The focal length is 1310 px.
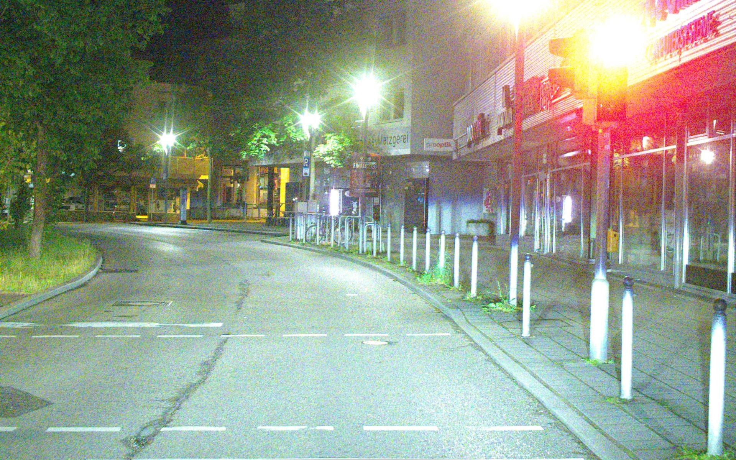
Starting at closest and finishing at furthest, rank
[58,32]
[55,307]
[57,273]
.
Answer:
[55,307], [58,32], [57,273]

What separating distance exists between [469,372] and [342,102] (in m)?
42.5

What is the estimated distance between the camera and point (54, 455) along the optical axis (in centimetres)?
791

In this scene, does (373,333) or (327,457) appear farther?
(373,333)

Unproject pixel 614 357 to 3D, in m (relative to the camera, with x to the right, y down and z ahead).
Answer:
(2.24, 1.18, 11.80)

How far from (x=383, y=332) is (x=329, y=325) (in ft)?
3.00

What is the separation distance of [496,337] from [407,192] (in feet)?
140

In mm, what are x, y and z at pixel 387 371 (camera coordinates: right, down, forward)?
(201, 1322, 11944)

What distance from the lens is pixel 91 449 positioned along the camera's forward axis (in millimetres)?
8144

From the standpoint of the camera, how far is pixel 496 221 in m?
52.5

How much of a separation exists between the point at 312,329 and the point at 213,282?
942cm

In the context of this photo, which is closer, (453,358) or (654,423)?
(654,423)

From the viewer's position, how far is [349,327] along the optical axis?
16017 millimetres

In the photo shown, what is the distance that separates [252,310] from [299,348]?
183 inches

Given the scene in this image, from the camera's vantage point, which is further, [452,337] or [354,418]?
[452,337]

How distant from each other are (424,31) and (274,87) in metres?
6.61

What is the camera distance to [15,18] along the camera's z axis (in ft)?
67.8

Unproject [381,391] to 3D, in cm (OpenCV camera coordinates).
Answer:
(13, 136, 1078)

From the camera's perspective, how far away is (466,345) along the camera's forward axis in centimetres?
1404

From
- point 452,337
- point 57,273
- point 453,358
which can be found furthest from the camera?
point 57,273

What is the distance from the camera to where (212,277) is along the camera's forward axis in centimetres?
2605

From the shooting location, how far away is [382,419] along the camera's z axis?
9268mm

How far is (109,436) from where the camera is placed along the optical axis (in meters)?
8.49
